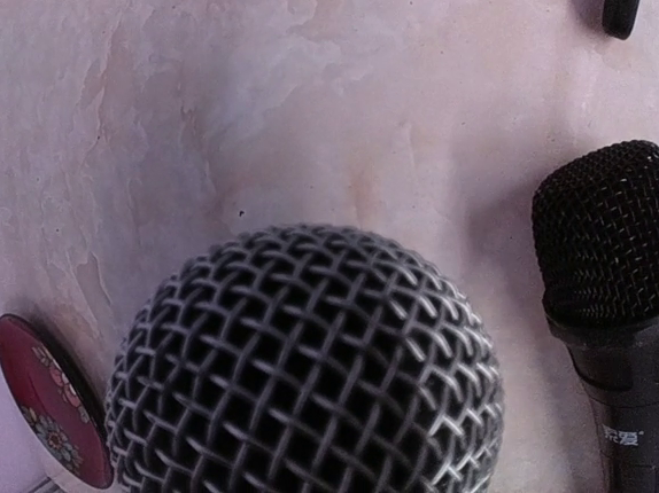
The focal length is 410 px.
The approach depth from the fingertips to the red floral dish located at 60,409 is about 11 centimetres.
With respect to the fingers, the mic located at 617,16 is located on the right.
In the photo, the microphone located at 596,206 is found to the right of the gripper.
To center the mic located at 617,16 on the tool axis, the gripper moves 9 centimetres right and 10 centimetres up.
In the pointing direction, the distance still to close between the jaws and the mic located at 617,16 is 3 centimetres.
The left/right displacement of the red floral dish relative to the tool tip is 19 centimetres left.
